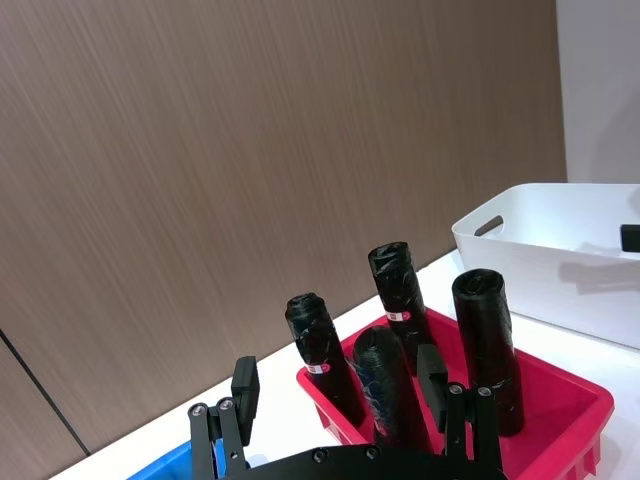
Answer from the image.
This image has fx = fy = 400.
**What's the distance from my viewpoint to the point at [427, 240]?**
70.5 centimetres.

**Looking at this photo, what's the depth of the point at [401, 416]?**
Roughly 29.6 centimetres from the viewpoint.

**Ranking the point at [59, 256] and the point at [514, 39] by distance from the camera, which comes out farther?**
That's the point at [514, 39].

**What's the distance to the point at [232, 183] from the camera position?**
It's about 53.3 centimetres away.

